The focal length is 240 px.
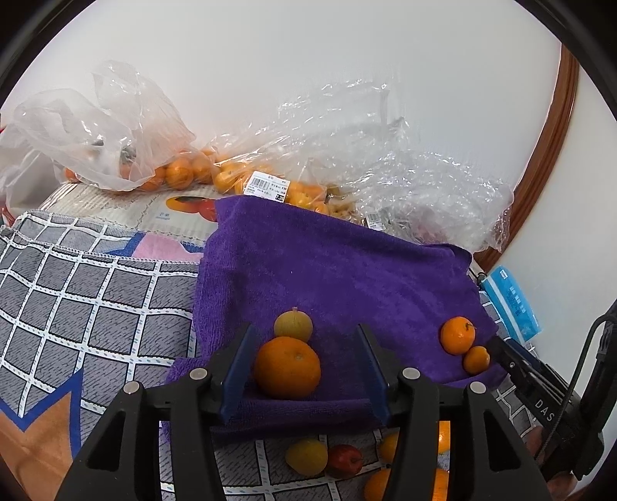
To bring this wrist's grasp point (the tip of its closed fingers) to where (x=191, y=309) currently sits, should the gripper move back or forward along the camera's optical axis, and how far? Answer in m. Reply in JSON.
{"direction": "forward", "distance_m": 0.024}

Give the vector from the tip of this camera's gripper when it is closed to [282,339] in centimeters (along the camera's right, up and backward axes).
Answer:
(-1.3, -0.8, -0.5)

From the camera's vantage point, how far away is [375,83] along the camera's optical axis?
0.219 m

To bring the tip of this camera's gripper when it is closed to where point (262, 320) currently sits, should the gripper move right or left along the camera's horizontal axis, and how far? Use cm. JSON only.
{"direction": "left", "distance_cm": 3.0}

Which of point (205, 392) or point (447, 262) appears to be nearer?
point (205, 392)

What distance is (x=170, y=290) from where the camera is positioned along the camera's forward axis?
15.9 cm

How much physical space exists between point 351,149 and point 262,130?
0.131 m

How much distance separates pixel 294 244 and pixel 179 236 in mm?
119

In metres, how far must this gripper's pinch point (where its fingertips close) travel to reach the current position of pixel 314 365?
0.024

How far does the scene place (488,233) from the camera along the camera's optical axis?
0.406m

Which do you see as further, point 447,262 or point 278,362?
point 447,262

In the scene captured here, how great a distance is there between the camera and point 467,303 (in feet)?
0.883

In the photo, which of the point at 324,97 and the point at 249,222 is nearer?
the point at 249,222

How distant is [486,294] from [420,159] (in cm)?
28.2

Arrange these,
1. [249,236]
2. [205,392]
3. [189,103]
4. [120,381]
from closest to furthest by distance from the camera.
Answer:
[205,392], [120,381], [249,236], [189,103]

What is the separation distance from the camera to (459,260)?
0.345 meters

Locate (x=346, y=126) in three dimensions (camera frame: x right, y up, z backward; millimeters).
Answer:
(59, 199, -289)

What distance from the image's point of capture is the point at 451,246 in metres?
0.348

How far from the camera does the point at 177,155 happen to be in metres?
0.260

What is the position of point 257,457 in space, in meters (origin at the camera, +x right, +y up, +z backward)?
(-0.027, -0.109, -0.101)

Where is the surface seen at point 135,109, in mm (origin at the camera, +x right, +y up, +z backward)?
(-152, 142, -136)

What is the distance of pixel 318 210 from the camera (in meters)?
0.307

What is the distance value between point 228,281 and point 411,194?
284mm

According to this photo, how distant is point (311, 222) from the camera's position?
0.258 m

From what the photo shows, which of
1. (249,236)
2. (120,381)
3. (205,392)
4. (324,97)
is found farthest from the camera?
(324,97)

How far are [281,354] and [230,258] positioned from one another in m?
0.077

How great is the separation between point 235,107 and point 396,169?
0.263 m
